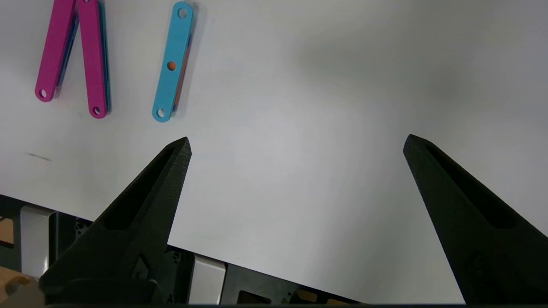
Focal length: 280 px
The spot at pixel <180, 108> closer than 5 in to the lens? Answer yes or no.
No.
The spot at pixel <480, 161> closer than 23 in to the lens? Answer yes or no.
Yes.
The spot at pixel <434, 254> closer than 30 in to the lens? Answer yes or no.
Yes.
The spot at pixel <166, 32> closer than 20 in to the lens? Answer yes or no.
Yes.
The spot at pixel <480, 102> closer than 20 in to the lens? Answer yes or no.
Yes.
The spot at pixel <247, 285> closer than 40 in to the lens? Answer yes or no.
Yes.
